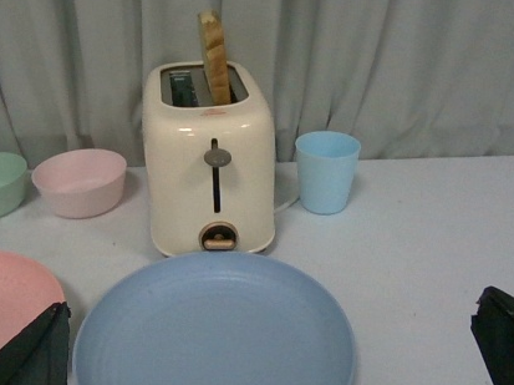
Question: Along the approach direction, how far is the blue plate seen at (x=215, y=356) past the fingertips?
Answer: Around 22 centimetres

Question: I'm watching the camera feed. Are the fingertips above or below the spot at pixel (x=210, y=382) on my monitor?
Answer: Above

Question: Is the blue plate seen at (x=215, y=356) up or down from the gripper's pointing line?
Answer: Down

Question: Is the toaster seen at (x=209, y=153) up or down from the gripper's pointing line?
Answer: Down

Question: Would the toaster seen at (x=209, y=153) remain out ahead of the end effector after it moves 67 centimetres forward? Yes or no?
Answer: No

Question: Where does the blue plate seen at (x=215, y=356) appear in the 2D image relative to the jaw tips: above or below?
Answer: Below

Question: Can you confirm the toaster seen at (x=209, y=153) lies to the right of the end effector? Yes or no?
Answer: No

